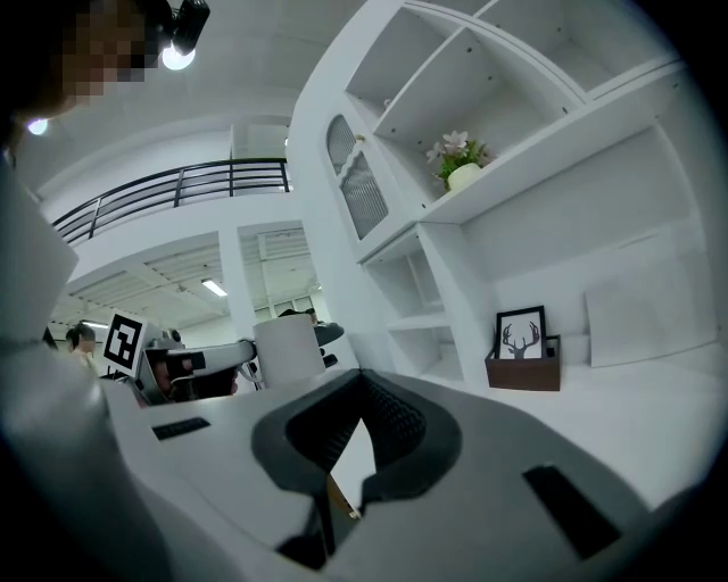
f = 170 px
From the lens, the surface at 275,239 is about 2.535 meters away.
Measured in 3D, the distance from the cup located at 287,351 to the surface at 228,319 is 5.130 meters.
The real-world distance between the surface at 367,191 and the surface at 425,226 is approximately 0.224 meters.
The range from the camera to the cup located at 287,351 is 0.194 meters.
